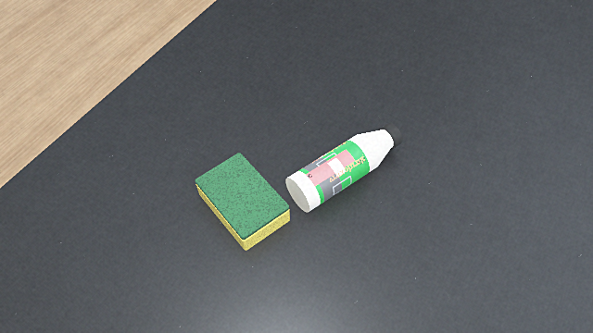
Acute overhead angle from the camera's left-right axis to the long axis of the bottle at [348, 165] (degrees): 36
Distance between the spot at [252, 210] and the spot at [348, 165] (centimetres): 12.1
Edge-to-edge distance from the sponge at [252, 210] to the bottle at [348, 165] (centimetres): 1.8
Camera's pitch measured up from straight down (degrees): 36
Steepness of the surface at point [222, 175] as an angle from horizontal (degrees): 0
